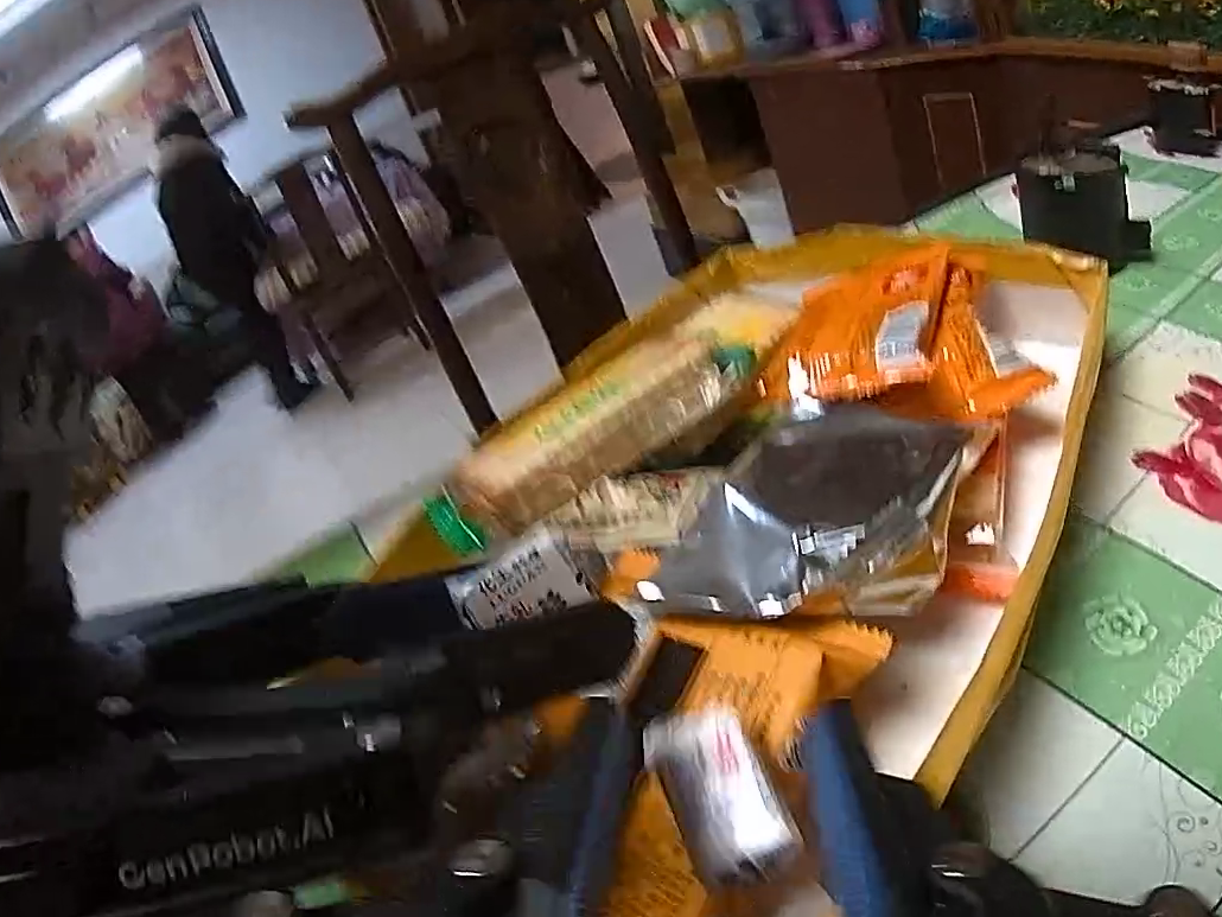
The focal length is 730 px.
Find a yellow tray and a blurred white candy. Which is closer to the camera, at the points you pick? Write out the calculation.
Yellow tray: at (1049, 515), depth ≈ 15.3 cm
Blurred white candy: at (724, 790), depth ≈ 12.8 cm
Comparison: 12.8 < 15.3
Closer to the camera: blurred white candy
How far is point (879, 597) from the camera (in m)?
0.162
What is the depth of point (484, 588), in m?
0.176
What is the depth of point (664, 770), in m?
0.135
